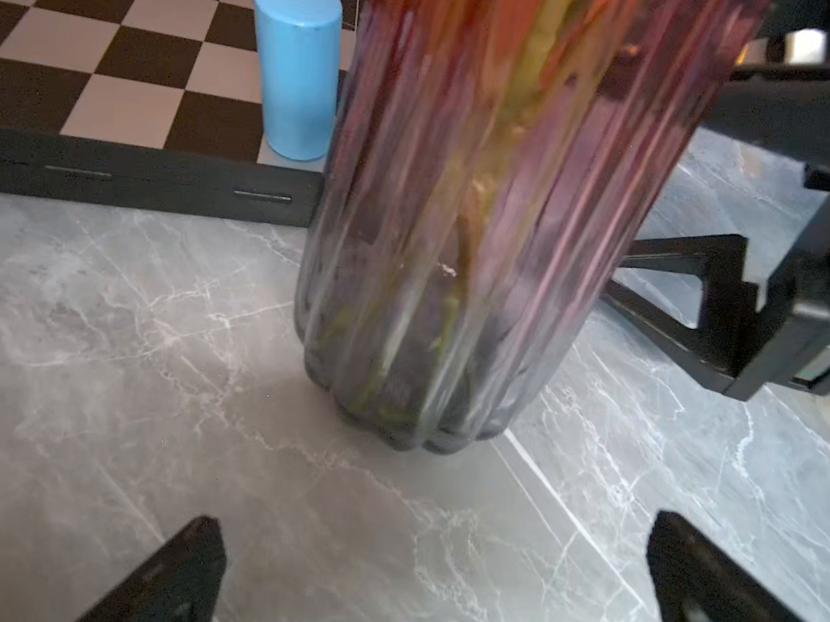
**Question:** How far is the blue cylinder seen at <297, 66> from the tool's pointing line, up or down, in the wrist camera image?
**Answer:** up: 8.2 centimetres

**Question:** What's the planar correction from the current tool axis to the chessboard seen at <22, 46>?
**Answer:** left: 17.5 centimetres / up: 8.8 centimetres

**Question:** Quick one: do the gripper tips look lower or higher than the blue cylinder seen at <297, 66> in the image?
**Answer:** lower

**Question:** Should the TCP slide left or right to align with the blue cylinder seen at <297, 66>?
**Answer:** left

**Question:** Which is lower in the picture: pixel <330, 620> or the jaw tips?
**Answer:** pixel <330, 620>

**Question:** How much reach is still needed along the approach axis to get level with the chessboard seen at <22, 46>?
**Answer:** 14.8 centimetres

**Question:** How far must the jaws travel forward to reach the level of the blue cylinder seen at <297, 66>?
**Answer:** 11.3 centimetres

